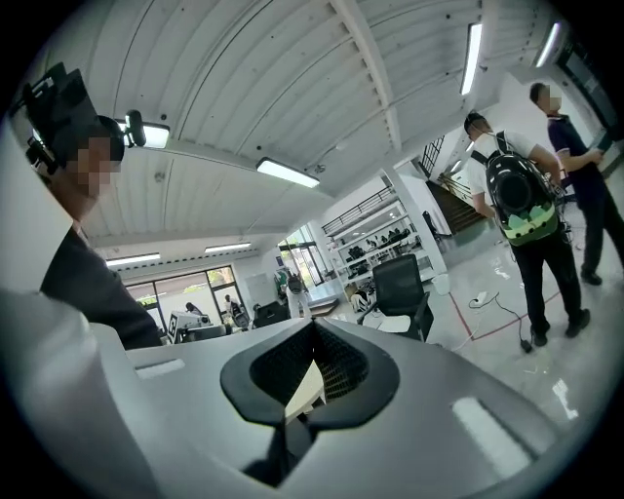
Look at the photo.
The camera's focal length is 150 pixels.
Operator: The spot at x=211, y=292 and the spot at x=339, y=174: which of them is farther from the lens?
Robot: The spot at x=211, y=292.
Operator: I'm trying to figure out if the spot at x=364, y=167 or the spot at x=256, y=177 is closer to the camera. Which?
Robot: The spot at x=256, y=177.
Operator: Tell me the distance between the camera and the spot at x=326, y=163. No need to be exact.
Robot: 8 ft.
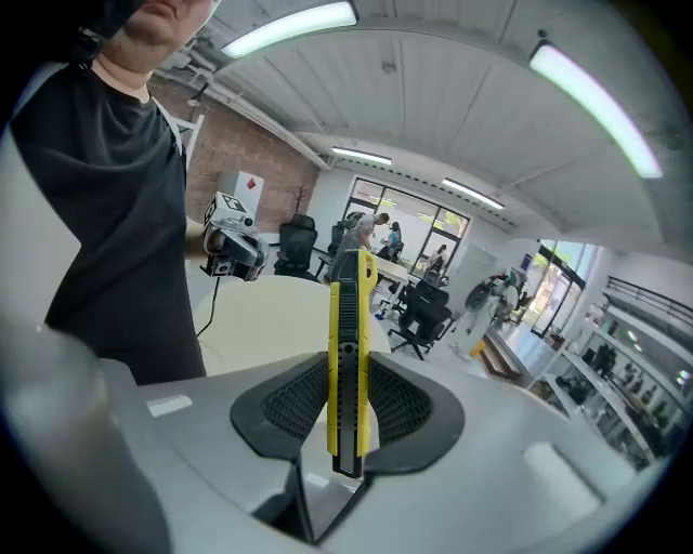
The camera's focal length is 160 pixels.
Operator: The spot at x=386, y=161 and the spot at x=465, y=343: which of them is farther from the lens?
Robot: The spot at x=386, y=161.
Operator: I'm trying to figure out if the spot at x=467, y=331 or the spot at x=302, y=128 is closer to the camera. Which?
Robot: The spot at x=467, y=331.
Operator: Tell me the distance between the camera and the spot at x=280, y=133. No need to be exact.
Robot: 8 ft.
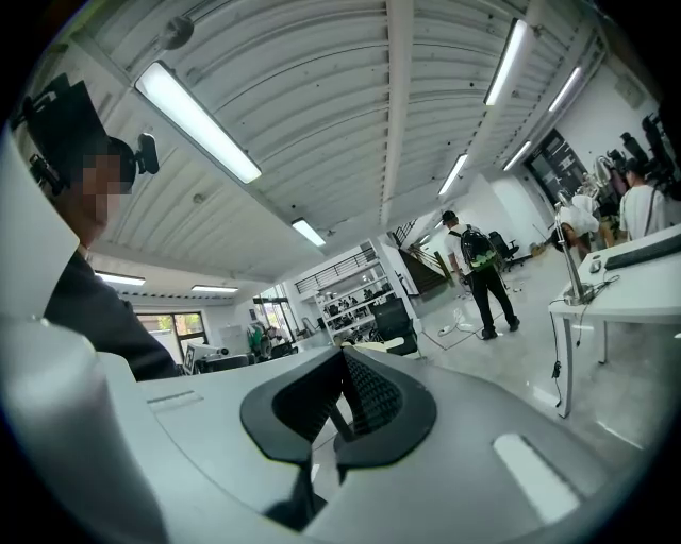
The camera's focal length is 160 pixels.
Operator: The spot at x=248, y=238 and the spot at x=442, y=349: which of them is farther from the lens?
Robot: The spot at x=248, y=238.
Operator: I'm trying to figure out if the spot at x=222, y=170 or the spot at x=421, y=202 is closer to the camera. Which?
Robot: The spot at x=222, y=170.
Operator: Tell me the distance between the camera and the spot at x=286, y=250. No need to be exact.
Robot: 12 ft.
